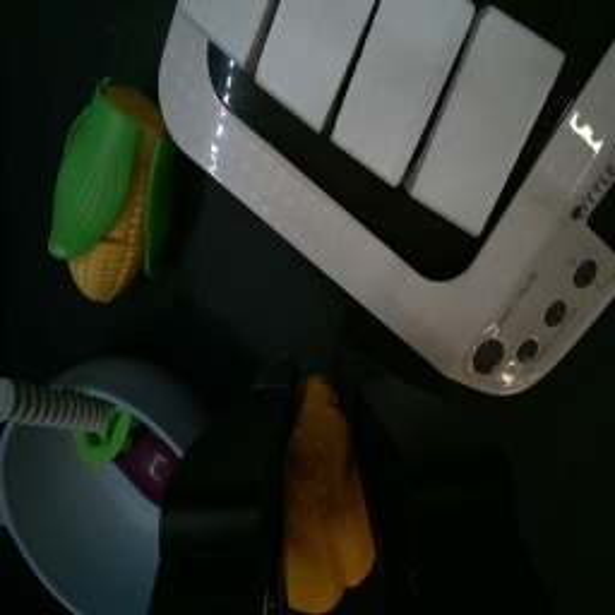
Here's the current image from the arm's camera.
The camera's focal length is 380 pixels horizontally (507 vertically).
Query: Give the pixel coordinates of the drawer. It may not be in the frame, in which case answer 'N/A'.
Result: N/A
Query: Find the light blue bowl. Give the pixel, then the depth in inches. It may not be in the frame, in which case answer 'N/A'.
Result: (63, 517), 8.3 inches
